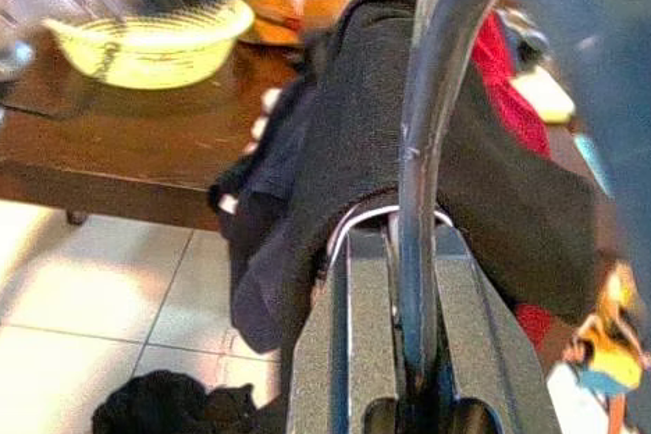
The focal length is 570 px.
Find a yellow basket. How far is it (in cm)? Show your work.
Position in the image: (156, 45)
Endpoints: (68, 61), (239, 38)
Size in pixels = √((239 - 68)² + (61 - 38)²) = 173 px
Physical size ≈ 23.8 cm
Distance = focal length · physical size / size in pixels = 570 · 23.8 / 173 = 78.4 cm
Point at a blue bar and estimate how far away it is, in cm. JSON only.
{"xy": [420, 163], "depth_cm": 6.8}
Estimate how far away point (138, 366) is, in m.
1.112
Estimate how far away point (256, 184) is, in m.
0.586
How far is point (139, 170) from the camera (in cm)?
65.0
